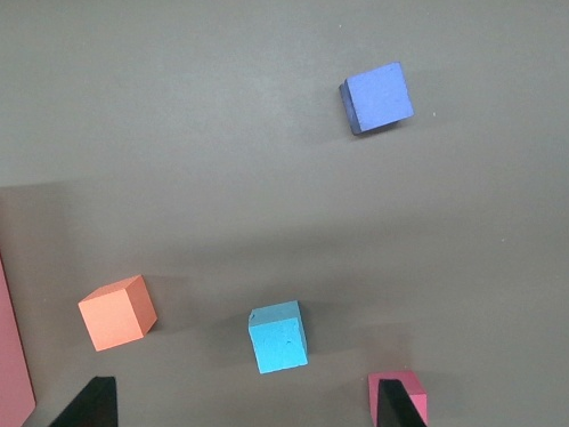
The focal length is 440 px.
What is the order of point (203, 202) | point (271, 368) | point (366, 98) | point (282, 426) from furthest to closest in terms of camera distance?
point (282, 426)
point (203, 202)
point (271, 368)
point (366, 98)

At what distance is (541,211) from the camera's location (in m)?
0.547

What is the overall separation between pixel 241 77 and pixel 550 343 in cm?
51.7

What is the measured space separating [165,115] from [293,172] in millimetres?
168

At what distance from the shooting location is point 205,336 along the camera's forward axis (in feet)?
1.862

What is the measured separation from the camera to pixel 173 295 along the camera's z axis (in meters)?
0.560

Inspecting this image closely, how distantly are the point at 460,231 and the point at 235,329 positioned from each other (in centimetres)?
30.9

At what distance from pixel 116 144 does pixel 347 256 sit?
0.314 m

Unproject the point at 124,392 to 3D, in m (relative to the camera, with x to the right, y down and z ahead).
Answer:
(-0.213, 0.238, 0.578)

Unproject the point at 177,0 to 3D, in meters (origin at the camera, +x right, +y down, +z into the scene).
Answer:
(-0.125, -0.247, 0.513)

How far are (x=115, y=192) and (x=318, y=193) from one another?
0.820ft

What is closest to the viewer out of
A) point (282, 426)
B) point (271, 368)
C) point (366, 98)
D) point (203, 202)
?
point (366, 98)

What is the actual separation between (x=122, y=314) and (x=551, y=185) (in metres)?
0.535

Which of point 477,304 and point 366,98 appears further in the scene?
point 477,304

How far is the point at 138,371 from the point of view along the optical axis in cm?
57.4

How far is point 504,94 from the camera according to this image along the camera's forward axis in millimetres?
528

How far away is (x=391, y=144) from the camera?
53.5 cm

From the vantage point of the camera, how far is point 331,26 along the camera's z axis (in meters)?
0.517

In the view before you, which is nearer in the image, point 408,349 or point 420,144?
point 420,144

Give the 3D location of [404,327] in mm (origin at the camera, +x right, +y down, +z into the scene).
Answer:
(154, 146, 567)

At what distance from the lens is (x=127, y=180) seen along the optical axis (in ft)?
1.771

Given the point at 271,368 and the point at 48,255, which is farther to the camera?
the point at 48,255

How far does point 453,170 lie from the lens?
1.771ft
